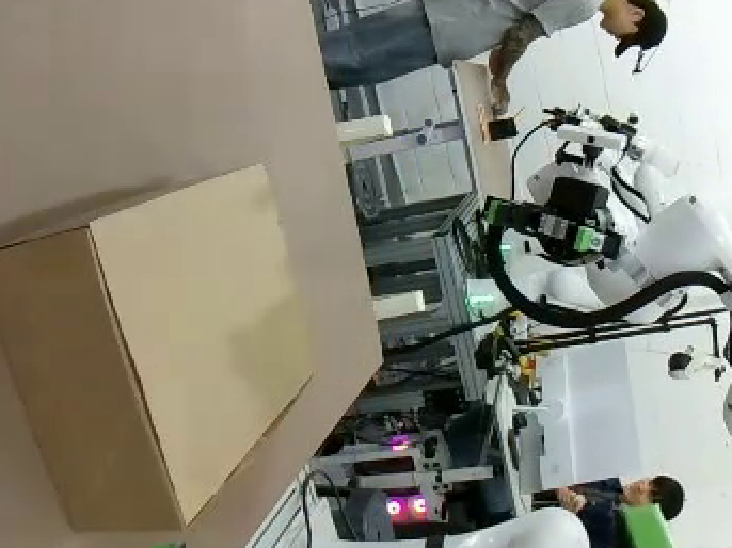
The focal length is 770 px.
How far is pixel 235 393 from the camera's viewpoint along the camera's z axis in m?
0.504

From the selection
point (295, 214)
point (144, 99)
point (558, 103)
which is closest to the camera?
point (144, 99)

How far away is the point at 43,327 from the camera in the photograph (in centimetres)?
40.5

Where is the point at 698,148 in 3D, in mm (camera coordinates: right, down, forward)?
(1678, -657, 3641)

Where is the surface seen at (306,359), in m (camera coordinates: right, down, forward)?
(-0.049, 0.070, 0.630)

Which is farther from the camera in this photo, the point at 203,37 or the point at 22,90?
the point at 203,37

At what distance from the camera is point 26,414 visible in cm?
42.1

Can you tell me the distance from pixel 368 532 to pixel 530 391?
37.75 inches

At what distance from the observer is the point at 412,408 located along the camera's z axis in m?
2.745

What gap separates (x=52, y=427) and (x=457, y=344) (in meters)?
2.216

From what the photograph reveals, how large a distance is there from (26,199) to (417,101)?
3.544m

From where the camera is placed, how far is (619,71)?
3.697 meters

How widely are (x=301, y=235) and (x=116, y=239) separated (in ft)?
1.616

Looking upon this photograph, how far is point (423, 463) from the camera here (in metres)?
2.708

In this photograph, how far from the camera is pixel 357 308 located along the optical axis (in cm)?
104.5

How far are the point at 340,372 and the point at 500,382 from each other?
184.5 centimetres

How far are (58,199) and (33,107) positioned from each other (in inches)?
2.47

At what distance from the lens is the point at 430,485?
2704 mm

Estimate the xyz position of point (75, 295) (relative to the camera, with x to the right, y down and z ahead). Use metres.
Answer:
(-0.155, 0.010, 0.394)

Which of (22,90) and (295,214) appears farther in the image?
(295,214)

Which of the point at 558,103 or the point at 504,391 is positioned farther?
the point at 558,103

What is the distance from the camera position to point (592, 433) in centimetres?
249.6

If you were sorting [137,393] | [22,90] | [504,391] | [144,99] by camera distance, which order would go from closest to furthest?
[137,393] → [22,90] → [144,99] → [504,391]
